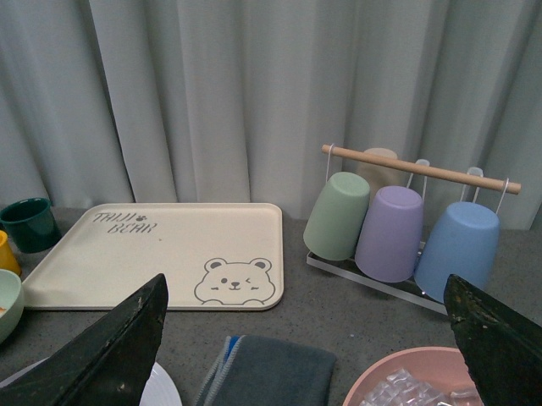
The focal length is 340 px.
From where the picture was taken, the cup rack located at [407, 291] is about 47.2 cm away.
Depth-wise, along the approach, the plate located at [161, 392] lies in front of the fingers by 12.1 cm.
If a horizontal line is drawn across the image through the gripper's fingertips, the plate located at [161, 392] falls below it.
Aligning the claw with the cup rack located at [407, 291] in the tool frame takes 18.3 cm to the right and 26.9 cm down.
